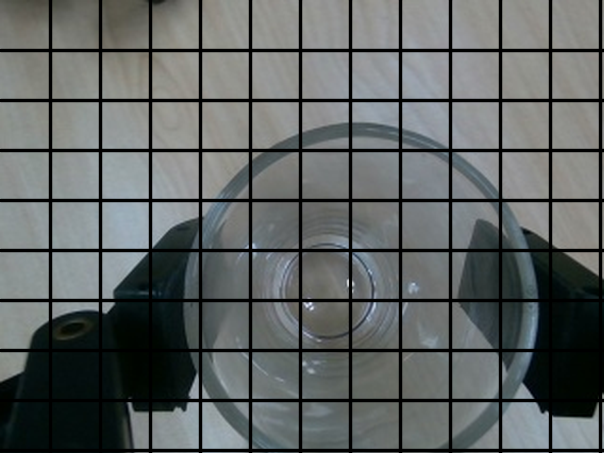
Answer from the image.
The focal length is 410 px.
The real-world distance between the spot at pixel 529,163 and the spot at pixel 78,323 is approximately 21 cm.
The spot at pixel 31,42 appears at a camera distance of 21 cm.
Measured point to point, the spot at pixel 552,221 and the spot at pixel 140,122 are 21 cm apart.
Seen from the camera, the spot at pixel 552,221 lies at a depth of 20 cm.
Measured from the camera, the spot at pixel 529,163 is 21 cm away.
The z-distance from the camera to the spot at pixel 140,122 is 20 cm.
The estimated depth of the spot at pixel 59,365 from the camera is 6 cm.
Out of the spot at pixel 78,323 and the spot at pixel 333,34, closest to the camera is the spot at pixel 78,323.
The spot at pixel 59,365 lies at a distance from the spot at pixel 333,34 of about 21 cm.
